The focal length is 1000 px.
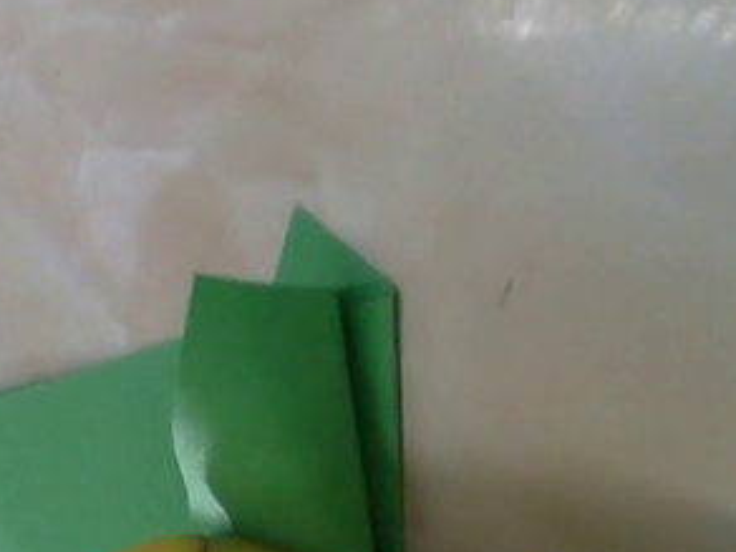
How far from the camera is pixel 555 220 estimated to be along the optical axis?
0.065 meters

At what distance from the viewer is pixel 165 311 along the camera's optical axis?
0.099 m

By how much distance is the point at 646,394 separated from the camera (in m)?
0.064

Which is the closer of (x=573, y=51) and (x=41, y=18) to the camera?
(x=573, y=51)

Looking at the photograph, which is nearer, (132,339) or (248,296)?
(248,296)

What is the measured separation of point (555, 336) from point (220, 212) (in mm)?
34

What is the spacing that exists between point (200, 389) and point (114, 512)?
37mm

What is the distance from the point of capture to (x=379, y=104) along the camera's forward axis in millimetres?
73

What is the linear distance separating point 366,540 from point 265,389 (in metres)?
0.015

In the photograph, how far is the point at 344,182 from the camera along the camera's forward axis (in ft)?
0.253

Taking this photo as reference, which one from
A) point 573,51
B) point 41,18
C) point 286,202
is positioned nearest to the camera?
point 573,51

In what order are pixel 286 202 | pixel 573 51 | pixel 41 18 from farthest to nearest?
pixel 41 18, pixel 286 202, pixel 573 51

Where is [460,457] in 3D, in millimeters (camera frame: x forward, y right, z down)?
(76, 6, 13)

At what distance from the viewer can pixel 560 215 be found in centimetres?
6.5

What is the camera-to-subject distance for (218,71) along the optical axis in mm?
84

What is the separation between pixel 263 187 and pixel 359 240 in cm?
1.1

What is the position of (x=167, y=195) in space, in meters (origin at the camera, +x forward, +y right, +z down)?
(0.094, -0.019, -0.008)

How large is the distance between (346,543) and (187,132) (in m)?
0.038

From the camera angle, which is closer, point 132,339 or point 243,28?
point 243,28

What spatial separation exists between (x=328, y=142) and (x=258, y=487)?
30 millimetres

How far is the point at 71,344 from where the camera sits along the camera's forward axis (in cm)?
11.6

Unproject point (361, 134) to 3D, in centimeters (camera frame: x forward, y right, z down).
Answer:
(7.5, -0.1, -1.1)

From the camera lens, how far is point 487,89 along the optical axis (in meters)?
0.066
